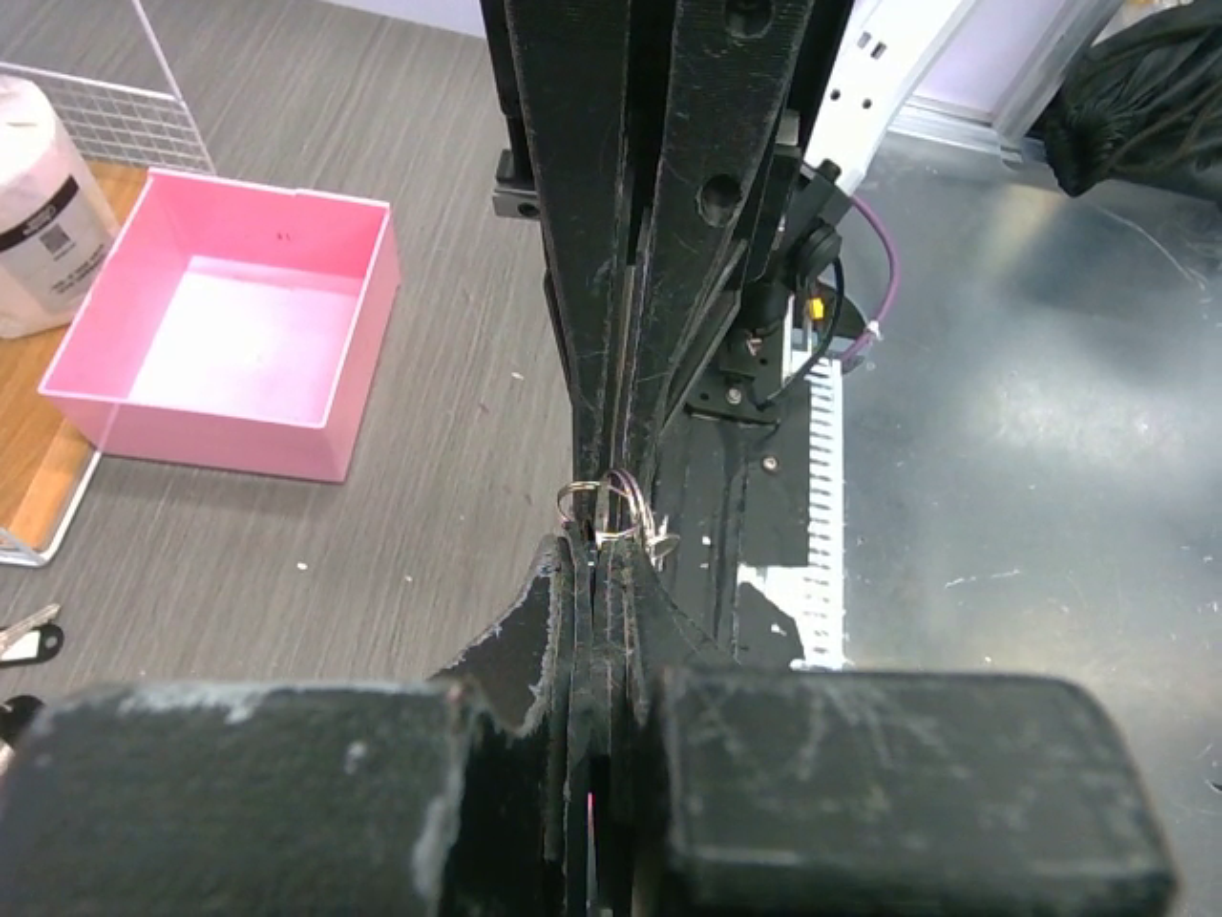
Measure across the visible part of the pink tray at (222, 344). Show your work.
Real size ~ 17.9 cm
Edge pixels: (201, 465), (241, 185)
Size in the image = sqrt((241 - 201)**2 + (465 - 185)**2) = 283 px
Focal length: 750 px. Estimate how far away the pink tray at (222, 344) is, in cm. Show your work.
Distance = focal length * real size / size in the image = 750 * 17.9 / 283 = 47.4 cm
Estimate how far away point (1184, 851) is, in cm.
43.1
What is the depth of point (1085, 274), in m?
0.646
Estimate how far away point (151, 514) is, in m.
0.438
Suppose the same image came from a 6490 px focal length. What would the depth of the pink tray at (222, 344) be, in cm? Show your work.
Distance = focal length * real size / size in the image = 6490 * 17.9 / 283 = 410.5 cm
